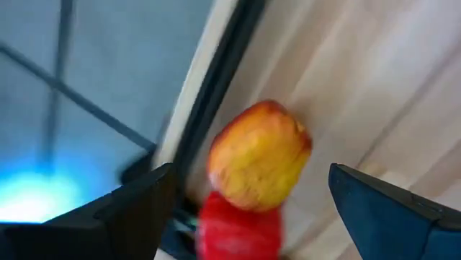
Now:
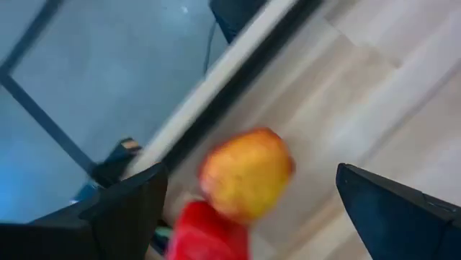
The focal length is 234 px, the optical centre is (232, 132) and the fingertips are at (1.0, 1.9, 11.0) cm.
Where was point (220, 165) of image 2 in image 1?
[220, 160]
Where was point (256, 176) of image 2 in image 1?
[263, 164]
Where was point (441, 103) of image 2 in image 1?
out of view
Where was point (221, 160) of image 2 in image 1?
[221, 154]
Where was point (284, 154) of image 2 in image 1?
[295, 129]
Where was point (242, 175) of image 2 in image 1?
[246, 167]
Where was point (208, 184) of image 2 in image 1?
[215, 180]
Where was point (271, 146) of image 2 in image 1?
[273, 127]
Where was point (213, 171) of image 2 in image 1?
[216, 168]
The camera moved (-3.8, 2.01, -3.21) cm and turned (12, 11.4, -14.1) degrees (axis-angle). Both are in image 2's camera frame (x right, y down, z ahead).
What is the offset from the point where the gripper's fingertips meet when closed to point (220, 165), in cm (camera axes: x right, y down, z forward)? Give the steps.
Match in image 1: (220, 160)
Lens distortion: small
With the camera's turn undone = (220, 160) rotated by (-12, -11.4, 14.1) degrees = (157, 203)
Disparity in x = 157 - 220 = -63 px
Pixels from centre = 157 - 232 = -75 px
Depth = (focal length * move right - pixels from centre * move ahead) / disparity = (234 * (-3.8) - (-75) * (-3.21)) / (-63) = (-889.2 - 240.75) / (-63) = -1129.95 / (-63) = 17.9 cm
Right of the camera = (x - centre x) * depth / focal length = (220 - 232) * 17.9 / 234 = -0.9 cm
Down from the camera = (y - centre y) * depth / focal length = (165 - 132) * 17.9 / 234 = 2.5 cm
Offset = (right, down, depth) - fingertips = (-0.9, 2.5, 17.9) - (1.0, 1.9, 11.0) = (-1.9, 0.6, 6.9) cm
If I closed now, would that point be between the fingertips? no
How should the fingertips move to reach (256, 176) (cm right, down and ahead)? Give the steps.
Match in image 1: (263, 164)
Lens distortion: small
With the camera's turn undone = (263, 164) rotated by (-12, -11.4, 14.1) degrees = (202, 217)
Disparity in x = 202 - 256 = -54 px
Pixels from centre = 202 - 232 = -30 px
Depth = (focal length * move right - pixels from centre * move ahead) / disparity = (234 * (-3.8) - (-30) * (-3.21)) / (-54) = (-889.2 - 96.3) / (-54) = -985.5 / (-54) = 18.2 cm
Right of the camera = (x - centre x) * depth / focal length = (256 - 232) * 18.2 / 234 = 1.9 cm
Down from the camera = (y - centre y) * depth / focal length = (176 - 132) * 18.2 / 234 = 3.4 cm
Offset = (right, down, depth) - fingertips = (1.9, 3.4, 18.2) - (1.0, 1.9, 11.0) = (0.9, 1.5, 7.2) cm
If I closed now, would that point be between the fingertips? no
